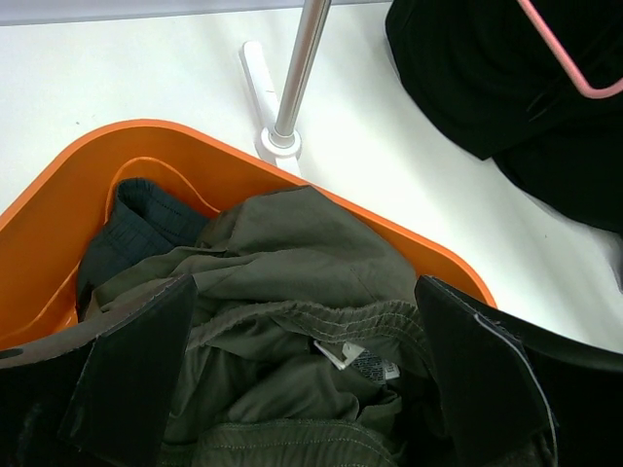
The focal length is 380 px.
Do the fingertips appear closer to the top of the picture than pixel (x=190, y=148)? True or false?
false
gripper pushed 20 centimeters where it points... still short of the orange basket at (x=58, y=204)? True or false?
false
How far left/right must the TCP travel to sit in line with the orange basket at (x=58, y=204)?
left 0.202 meters
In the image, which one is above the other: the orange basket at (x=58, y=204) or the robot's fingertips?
the orange basket at (x=58, y=204)
